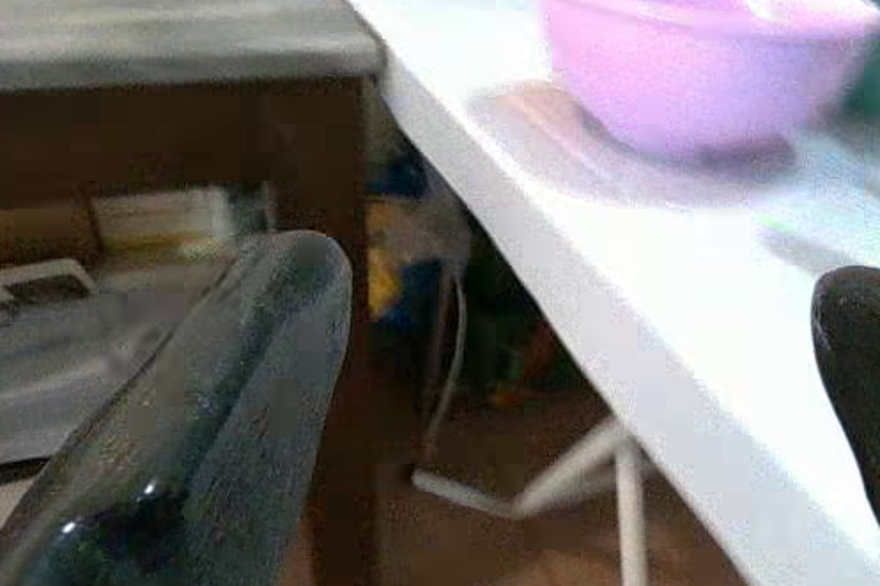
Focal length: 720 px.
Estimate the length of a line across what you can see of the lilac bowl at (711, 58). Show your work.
True span ≈ 12.8 cm
Endpoints: (551, 47), (862, 70)
Span in the image = √((862 − 551)² + (70 − 47)²) = 312 px
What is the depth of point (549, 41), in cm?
30.9
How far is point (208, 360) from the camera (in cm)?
6.6
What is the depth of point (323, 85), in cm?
43.3
